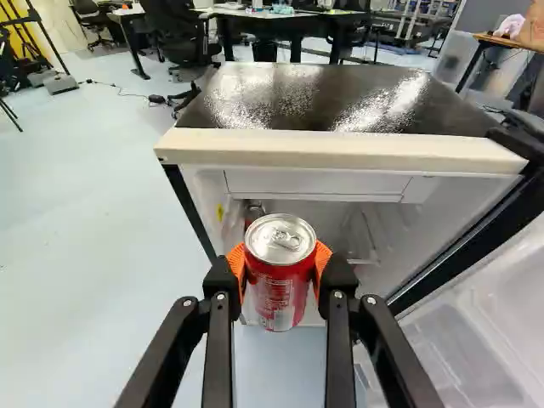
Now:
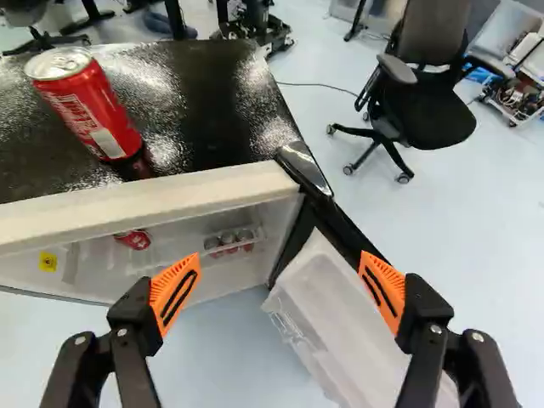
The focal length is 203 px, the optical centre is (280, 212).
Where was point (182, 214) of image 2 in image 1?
[401, 163]
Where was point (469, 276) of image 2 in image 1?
out of view
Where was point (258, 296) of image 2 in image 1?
hidden
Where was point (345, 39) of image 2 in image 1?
hidden
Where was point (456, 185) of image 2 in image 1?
out of view
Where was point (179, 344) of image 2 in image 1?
[245, 365]
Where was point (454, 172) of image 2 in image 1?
out of view
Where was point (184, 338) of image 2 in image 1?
[251, 360]
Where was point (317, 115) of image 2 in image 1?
hidden
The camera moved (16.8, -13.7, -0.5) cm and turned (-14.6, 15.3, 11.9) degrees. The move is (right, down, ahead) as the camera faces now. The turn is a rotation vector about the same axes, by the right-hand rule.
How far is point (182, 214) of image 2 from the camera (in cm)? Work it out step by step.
Same point in image 1: (401, 163)
Lens distortion: small
With the camera's turn undone = (401, 163) rotated by (14.6, -15.3, -11.9) degrees = (328, 93)
Parallax in x = 328 − 182 = 146 px
Pixels from centre = 328 − 280 = 48 px
Depth = (focal length × move right − pixels from centre × move ahead) ÷ parallax = (203 × 16.8 − 48 × (-0.5)) ÷ 146 = (3410.4 − (-24)) ÷ 146 = 3434.4 ÷ 146 = 23.5 cm
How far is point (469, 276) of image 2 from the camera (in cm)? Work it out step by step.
Same point in image 1: out of view, so can't triangulate
Depth ≈ 110.3 cm
